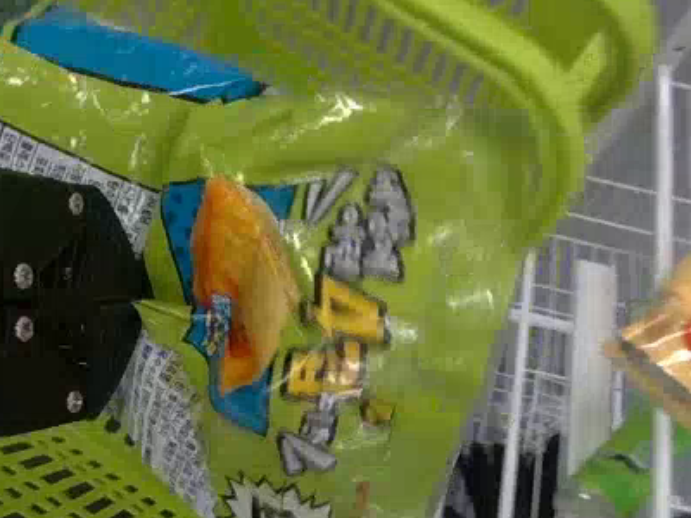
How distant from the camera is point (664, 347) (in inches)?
15.64

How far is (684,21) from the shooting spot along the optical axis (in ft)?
1.662

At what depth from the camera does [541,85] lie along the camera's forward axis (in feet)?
0.497

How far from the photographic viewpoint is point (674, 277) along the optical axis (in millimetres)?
420

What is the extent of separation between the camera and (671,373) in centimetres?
39.1

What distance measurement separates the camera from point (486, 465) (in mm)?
929

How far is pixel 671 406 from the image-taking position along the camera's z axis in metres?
0.406

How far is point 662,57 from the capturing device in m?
0.534

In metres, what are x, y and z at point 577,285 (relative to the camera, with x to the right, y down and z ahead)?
(0.265, 0.031, 0.766)

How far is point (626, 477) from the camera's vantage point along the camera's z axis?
60.4cm
